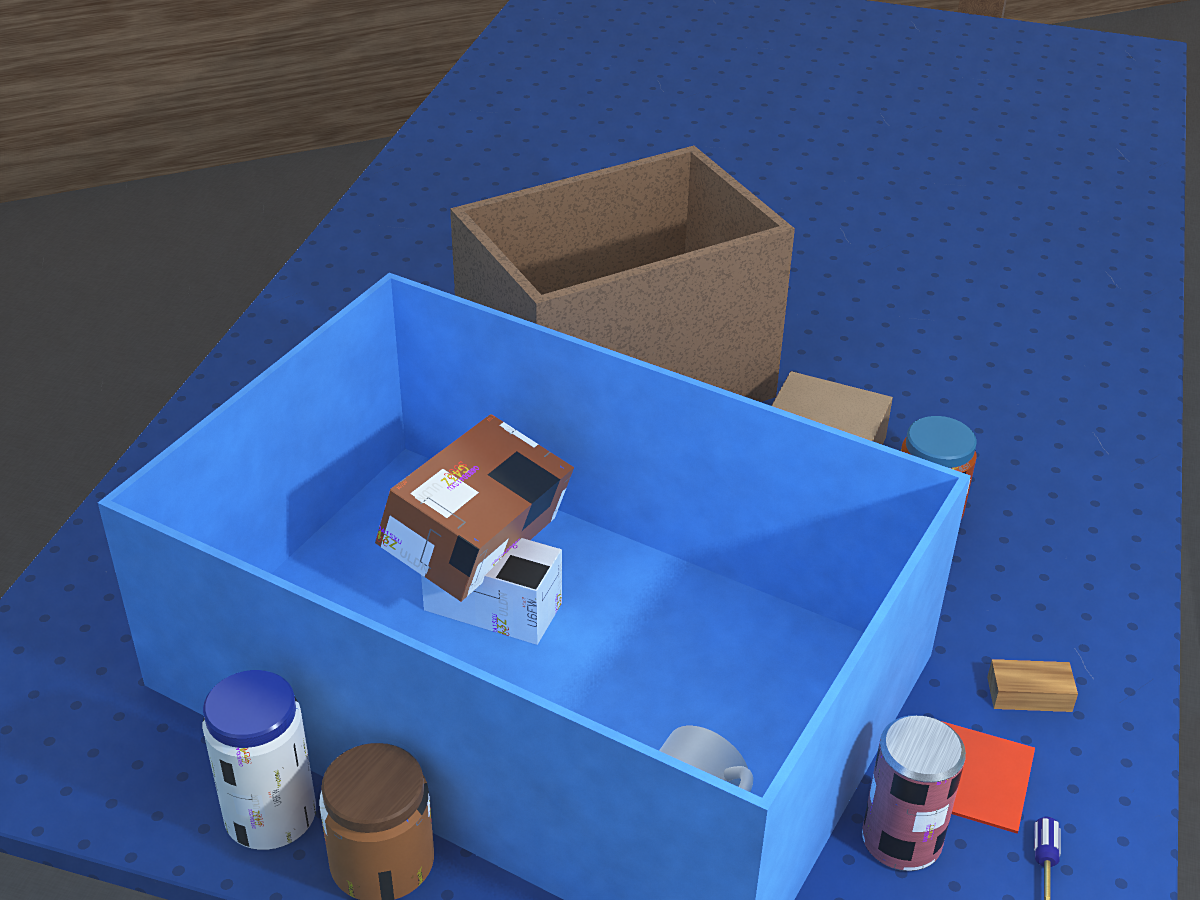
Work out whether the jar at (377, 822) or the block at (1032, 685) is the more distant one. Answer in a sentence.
That would be the block.
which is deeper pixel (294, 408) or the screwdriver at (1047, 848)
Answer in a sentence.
Pixel (294, 408) is the more distant one.
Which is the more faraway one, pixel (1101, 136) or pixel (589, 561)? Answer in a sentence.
I think pixel (1101, 136).
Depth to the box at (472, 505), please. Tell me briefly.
About 1.38 m.
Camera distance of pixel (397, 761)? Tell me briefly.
Estimated at 1.20 m.
